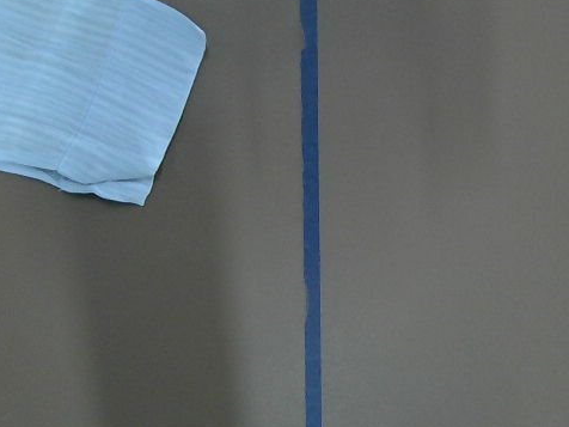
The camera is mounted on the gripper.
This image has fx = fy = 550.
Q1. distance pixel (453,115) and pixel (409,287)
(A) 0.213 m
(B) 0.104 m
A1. B

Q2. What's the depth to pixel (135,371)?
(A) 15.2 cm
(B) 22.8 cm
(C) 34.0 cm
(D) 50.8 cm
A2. C

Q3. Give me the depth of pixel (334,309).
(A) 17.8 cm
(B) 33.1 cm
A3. B

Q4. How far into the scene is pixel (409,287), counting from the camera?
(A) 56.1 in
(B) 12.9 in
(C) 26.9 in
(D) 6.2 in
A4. B

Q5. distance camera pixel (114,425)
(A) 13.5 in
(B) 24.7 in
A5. A

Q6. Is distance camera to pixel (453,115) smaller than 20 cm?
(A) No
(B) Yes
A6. A

